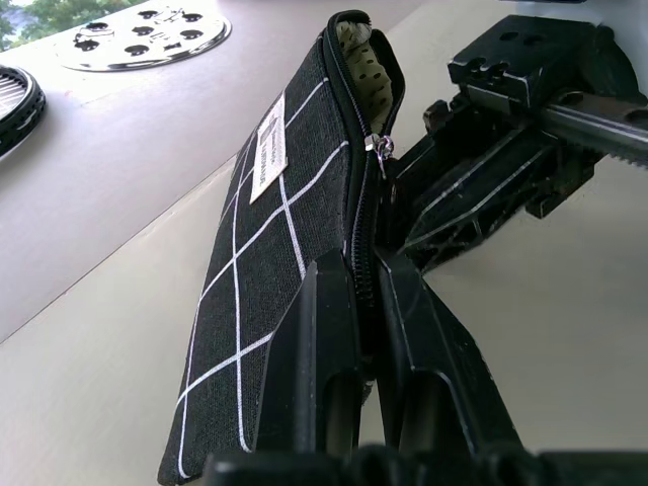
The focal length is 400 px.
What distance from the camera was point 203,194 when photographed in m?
0.275

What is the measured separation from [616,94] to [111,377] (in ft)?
0.742

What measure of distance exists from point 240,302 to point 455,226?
0.079 m

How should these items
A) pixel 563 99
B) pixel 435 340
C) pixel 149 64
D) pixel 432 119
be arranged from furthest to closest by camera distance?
pixel 149 64
pixel 432 119
pixel 563 99
pixel 435 340

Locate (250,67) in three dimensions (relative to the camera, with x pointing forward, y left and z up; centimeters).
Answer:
(42.1, 7.6, 18.8)

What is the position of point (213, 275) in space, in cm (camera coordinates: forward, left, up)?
(18.4, 5.0, -1.5)

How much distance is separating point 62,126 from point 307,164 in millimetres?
311

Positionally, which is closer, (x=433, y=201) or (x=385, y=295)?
(x=385, y=295)

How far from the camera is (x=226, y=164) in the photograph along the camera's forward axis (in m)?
0.299

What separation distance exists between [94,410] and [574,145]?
0.694 ft

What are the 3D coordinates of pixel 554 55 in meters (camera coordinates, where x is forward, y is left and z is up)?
(0.120, -0.070, 0.058)

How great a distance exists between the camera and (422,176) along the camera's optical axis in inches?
5.96

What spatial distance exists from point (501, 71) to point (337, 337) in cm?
11.4

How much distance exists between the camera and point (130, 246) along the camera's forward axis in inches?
9.50

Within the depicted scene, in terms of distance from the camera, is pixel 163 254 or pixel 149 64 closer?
pixel 163 254

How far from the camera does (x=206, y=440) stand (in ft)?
0.418

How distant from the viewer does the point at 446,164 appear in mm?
153

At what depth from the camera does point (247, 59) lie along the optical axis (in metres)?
0.439

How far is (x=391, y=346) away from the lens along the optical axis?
6.7cm

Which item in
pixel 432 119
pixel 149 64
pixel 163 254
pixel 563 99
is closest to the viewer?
pixel 563 99

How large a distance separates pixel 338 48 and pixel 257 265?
0.089 metres

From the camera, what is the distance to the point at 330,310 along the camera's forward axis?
0.070m
